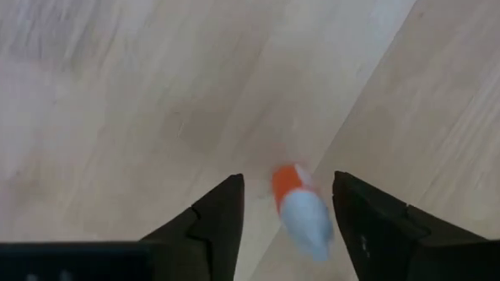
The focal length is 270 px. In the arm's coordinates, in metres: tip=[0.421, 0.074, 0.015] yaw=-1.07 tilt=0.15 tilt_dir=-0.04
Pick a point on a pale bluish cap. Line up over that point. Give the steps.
Pale bluish cap: at (299, 210)
Spot straight below the gripper: (281, 169)
Offset right in the picture ≈ 0.003 m
Offset up in the picture ≈ -0.009 m
Picture right, in the arm's axes = (cos(yaw), sin(yaw)) = (cos(-1.07), sin(-1.07)) = (0.480, -0.877)
Picture up, in the arm's axes = (-sin(yaw), cos(yaw)) = (0.877, 0.480)
Move = offset right × picture right + offset up × picture up = 0.003 × (0.480, -0.877) + (-0.009) × (0.877, 0.480) = (-0.006, -0.007) m
Target = tip + move = (0.421, 0.074) + (-0.006, -0.007) = (0.415, 0.067) m
Length of the move = √((-0.006)² + (-0.007)²) = 0.009 m
Lined up before moving (within 0.02 m)? 0.009 < 0.02, so yes
